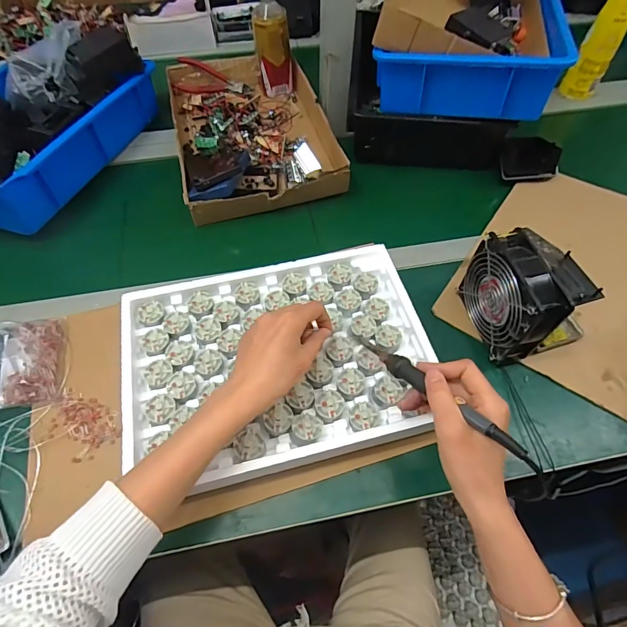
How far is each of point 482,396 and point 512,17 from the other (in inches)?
28.37

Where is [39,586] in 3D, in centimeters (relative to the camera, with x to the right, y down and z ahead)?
(-18.4, 18.3, 26.9)

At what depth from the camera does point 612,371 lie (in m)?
0.496

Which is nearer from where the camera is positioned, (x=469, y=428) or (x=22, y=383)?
(x=469, y=428)

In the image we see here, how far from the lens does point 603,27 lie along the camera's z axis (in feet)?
2.467

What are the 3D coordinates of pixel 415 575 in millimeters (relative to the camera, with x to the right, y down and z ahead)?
(150, 383, 588)

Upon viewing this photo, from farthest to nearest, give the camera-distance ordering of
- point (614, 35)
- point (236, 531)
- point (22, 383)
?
point (614, 35) > point (22, 383) > point (236, 531)

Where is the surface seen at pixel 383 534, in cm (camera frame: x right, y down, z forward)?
(11.9, 37.8, 68.6)

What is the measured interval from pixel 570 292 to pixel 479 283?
0.449ft

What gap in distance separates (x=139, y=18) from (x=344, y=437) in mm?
1187

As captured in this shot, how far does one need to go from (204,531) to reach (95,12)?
119.2cm

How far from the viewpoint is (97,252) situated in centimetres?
66.6

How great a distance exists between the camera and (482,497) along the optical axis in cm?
33.2

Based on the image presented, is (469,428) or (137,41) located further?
(137,41)

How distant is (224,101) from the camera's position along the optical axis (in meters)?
0.787

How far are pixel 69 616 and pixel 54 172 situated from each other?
59.0cm

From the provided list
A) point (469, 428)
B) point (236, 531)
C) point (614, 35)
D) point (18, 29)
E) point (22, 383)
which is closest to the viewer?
point (469, 428)

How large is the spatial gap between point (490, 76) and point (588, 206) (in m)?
0.292

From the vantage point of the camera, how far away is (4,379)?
0.467 m

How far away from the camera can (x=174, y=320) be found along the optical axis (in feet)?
1.603

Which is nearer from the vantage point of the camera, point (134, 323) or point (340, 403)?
point (340, 403)

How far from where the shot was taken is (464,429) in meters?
0.339

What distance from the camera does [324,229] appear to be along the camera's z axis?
76.5cm
